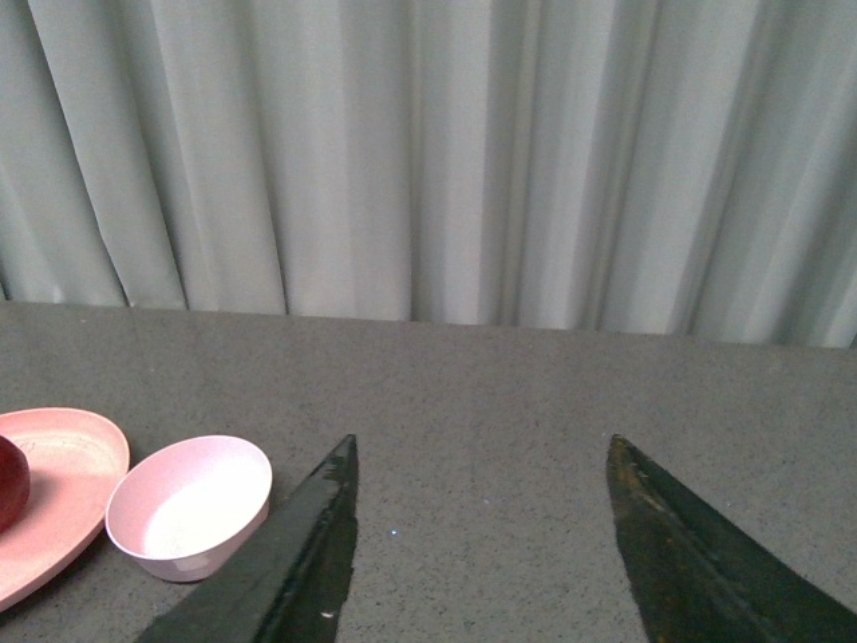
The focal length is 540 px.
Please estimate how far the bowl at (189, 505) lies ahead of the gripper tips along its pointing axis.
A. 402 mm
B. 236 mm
B
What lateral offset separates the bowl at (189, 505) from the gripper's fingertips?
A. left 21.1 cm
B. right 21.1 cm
A
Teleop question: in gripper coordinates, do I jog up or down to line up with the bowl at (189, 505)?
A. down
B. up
A
